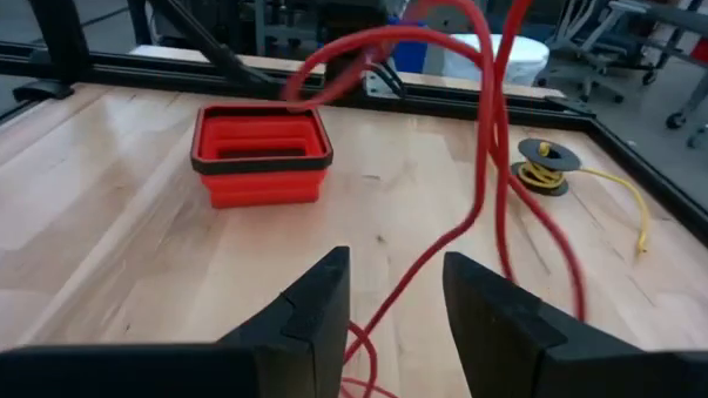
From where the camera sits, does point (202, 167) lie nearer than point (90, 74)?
yes

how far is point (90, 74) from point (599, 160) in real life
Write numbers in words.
six hundred eighty-three millimetres

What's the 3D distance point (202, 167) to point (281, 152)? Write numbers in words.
one hundred twenty-two millimetres

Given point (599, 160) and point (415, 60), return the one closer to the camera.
point (599, 160)

